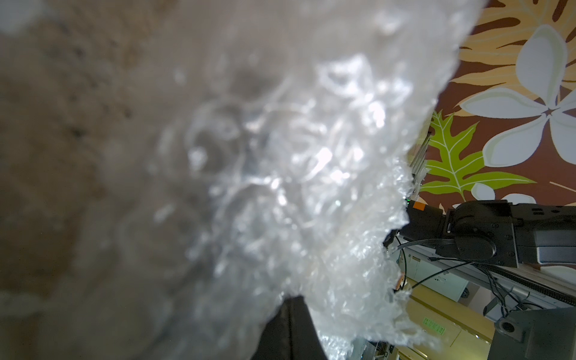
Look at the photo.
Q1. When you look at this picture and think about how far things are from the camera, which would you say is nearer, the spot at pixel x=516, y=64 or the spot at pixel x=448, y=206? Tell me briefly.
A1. Should be the spot at pixel x=516, y=64.

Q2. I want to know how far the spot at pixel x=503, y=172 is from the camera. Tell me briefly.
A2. It's roughly 0.476 metres from the lens.

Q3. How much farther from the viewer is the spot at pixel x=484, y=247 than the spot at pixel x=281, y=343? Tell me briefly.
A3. Something like 0.204 metres.

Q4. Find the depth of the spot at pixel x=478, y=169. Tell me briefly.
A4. 0.503 metres.

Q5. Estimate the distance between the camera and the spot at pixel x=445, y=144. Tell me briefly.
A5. Approximately 0.528 metres.

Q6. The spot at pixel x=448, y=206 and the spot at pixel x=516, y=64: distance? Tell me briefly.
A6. Straight line: 0.339 metres.

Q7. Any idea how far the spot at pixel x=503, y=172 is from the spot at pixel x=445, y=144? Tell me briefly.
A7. Somewhere around 0.131 metres.

